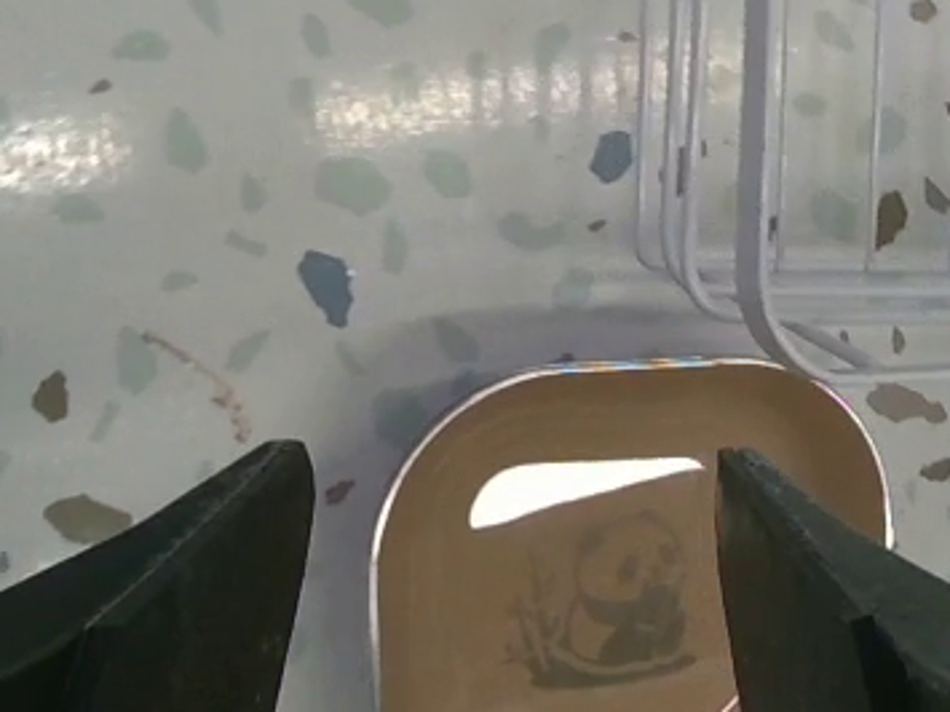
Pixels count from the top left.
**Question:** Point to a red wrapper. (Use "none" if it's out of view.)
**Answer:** none

